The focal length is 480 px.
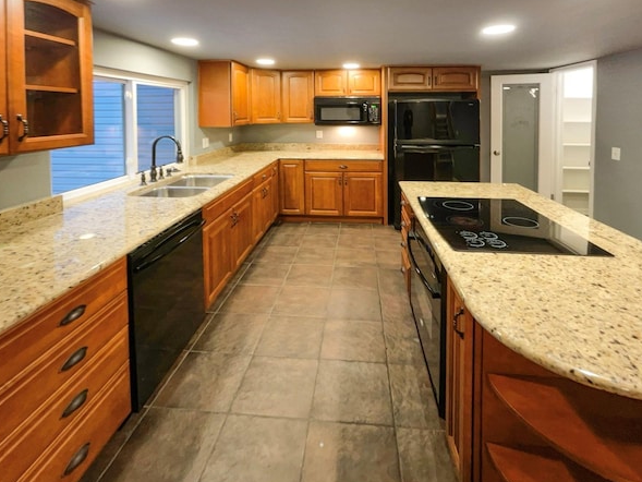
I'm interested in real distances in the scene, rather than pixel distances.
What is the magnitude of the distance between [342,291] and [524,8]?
7.37 ft

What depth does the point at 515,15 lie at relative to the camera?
294 cm

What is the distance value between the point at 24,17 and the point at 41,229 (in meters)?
0.91

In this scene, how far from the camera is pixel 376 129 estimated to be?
21.1 feet

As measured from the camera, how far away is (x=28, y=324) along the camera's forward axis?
1.37 meters

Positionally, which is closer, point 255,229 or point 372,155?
point 255,229

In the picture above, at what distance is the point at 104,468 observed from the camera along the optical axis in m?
1.87

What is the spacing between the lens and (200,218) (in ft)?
9.66

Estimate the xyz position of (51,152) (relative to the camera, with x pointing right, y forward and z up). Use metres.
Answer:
(-1.49, 2.71, 0.49)

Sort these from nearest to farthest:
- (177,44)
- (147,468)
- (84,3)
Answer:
(147,468)
(84,3)
(177,44)

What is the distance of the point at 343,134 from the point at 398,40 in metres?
2.68

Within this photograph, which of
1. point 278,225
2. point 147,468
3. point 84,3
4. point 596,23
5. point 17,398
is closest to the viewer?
point 17,398

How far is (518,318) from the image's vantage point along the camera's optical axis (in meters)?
1.18

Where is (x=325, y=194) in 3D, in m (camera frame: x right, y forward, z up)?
(0.06, 5.97, 0.57)

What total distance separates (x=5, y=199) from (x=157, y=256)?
2.49 feet

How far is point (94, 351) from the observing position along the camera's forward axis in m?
1.76

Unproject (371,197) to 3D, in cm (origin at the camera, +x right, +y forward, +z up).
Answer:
(62, 591, 53)

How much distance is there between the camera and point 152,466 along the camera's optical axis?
188 centimetres

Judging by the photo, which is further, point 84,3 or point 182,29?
point 182,29

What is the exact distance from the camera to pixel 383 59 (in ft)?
16.5

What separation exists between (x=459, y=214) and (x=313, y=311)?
133 centimetres

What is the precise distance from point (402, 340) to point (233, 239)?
161 cm

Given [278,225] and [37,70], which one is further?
[278,225]
